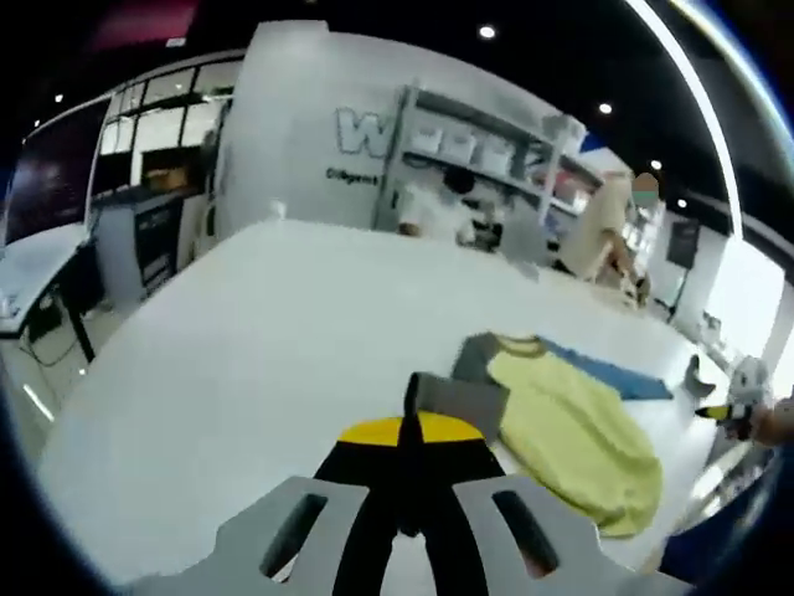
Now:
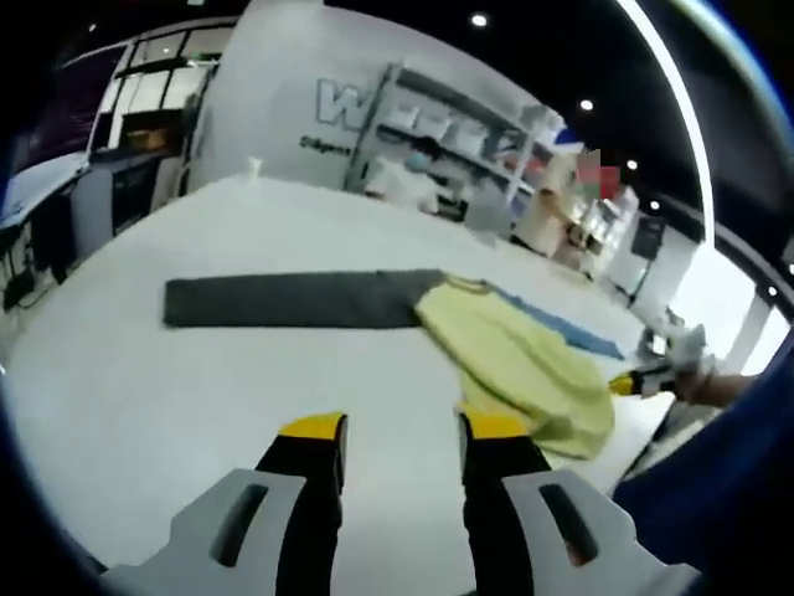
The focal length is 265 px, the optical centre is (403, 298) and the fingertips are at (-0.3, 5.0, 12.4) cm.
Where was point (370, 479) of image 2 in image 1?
out of view
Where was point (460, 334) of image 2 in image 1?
[522, 421]
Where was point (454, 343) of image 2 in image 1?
[518, 437]
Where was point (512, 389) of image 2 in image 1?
[575, 484]
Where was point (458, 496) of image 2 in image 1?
out of view
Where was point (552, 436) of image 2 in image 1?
[607, 524]
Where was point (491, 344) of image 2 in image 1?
[552, 425]
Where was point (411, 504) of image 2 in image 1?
out of view
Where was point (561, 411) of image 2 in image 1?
[618, 498]
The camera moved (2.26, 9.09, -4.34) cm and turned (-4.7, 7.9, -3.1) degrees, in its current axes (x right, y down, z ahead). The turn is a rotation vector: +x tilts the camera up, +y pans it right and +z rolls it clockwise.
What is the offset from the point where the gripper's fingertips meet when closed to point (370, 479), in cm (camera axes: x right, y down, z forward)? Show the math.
In image 1: out of view, so can't triangulate
Depth by eye ≈ 15.3 cm
Right of the camera ≈ -2.3 cm
Down from the camera ≈ 12.7 cm
From the fingertips = (right, down, depth) - fingertips = (-2.3, 12.7, 15.3) - (-0.3, 5.0, 12.4) = (-2.0, 7.7, 2.9) cm
Would closing now pinch that exact spot? no
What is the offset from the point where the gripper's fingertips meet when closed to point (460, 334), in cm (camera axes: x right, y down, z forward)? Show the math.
In image 1: (522, 421)
Lens distortion: too large to triangulate
Depth by eye ≈ 34.8 cm
Right of the camera ≈ 7.7 cm
Down from the camera ≈ 4.8 cm
From the fingertips = (right, down, depth) - fingertips = (7.7, 4.8, 34.8) - (-0.3, 5.0, 12.4) = (8.0, -0.2, 22.4) cm
Would closing now pinch that exact spot? no
